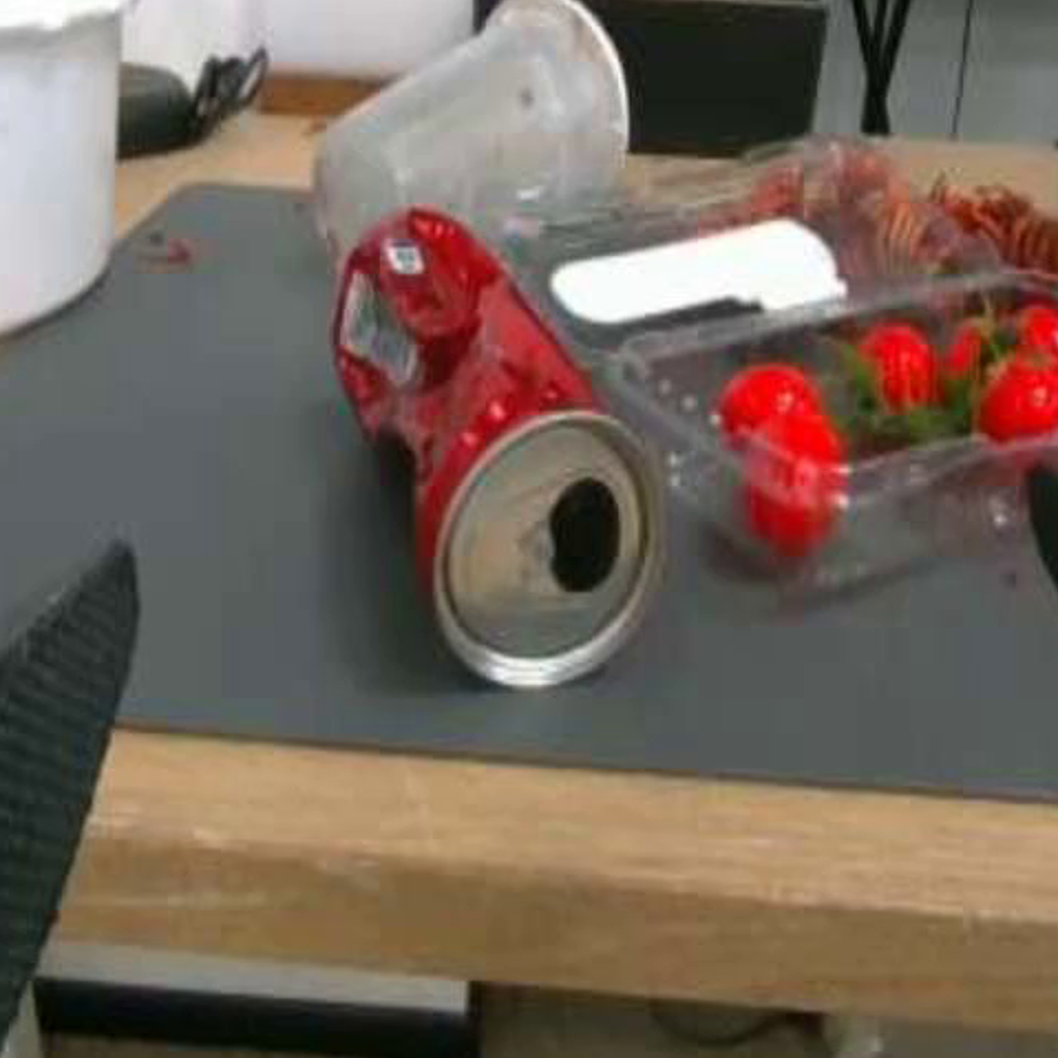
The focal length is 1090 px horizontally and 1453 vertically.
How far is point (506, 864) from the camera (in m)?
0.21
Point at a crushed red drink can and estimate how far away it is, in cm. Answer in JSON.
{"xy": [533, 484], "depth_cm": 23.3}
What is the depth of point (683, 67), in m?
0.71
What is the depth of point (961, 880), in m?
0.21
